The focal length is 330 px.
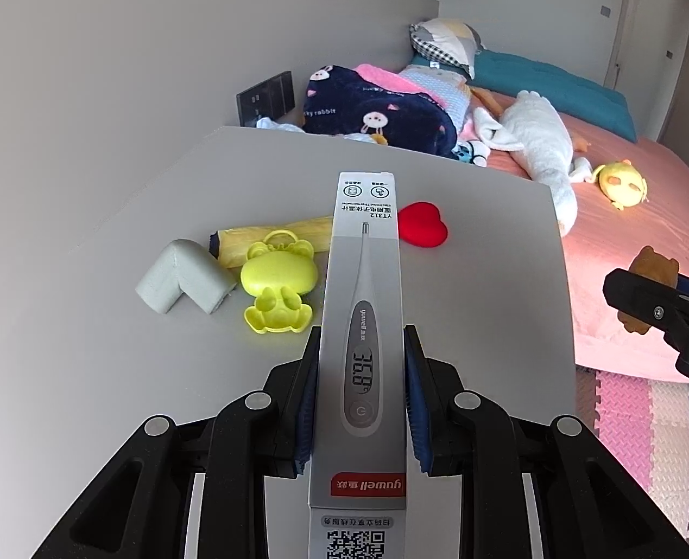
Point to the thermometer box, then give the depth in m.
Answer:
(360,351), 0.105 m

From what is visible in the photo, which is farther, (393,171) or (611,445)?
(611,445)

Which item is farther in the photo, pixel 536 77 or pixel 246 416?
pixel 536 77

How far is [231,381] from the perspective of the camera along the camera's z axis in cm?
20.3

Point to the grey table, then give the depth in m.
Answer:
(92, 378), 0.194 m

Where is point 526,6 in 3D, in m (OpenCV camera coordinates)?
(1.418, -2.180, 1.694)

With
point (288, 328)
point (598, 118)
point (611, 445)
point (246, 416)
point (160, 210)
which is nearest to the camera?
point (246, 416)

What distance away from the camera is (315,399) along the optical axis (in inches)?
3.78

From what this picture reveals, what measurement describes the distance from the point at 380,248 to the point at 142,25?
0.41 m

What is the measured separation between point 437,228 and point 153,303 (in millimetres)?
237

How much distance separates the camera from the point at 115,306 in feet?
0.79

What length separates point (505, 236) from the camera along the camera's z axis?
295 millimetres

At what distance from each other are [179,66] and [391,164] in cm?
32.0

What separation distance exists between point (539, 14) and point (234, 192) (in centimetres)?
295.4

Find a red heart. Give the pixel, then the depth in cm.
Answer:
[423,231], 27.3 cm

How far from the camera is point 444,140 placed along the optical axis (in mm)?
548

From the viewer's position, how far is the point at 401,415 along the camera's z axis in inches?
3.68

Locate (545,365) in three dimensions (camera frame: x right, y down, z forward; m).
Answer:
(0.143, 0.064, 0.205)

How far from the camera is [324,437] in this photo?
0.09m

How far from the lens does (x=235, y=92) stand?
1.549 ft
